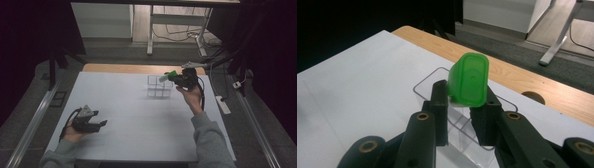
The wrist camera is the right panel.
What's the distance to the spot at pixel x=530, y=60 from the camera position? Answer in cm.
131.9cm
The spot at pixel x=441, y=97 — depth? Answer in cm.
8.5cm
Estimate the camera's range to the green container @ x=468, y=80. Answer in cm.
7.7cm
